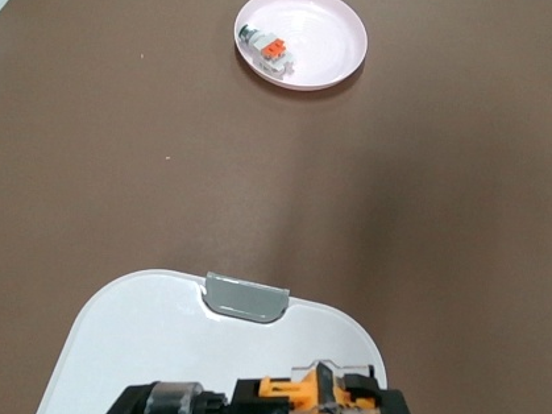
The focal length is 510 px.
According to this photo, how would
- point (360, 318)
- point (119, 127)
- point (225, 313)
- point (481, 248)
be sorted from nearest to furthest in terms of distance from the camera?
point (225, 313) < point (360, 318) < point (481, 248) < point (119, 127)

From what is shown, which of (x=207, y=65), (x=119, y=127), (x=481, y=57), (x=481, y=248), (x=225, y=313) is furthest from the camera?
(x=481, y=57)

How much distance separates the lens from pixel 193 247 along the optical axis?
57.2 cm

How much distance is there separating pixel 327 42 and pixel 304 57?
0.143 ft

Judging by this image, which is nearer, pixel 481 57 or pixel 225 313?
pixel 225 313

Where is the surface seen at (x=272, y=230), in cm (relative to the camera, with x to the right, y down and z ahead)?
(-0.4, 2.7, 58.9)

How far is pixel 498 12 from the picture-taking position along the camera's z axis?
795 millimetres

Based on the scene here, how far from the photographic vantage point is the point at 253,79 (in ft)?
2.274

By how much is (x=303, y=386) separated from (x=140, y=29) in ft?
2.237

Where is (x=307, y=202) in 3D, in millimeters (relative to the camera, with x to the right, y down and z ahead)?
(38, -5, 609)

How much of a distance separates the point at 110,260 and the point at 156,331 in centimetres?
20.8

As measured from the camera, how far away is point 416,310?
55.3 centimetres

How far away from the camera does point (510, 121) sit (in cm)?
69.2

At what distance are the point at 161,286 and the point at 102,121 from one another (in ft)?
1.077

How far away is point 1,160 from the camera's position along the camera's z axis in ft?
1.996

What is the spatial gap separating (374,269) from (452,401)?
161mm

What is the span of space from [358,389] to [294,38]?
651 millimetres

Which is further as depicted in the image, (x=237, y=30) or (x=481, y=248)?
(x=237, y=30)

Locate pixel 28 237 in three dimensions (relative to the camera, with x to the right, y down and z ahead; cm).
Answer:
(-27.0, 3.4, 56.4)

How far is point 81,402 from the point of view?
347mm

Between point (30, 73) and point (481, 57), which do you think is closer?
point (30, 73)

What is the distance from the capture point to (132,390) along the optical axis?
0.154m

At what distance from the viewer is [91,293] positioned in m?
0.539
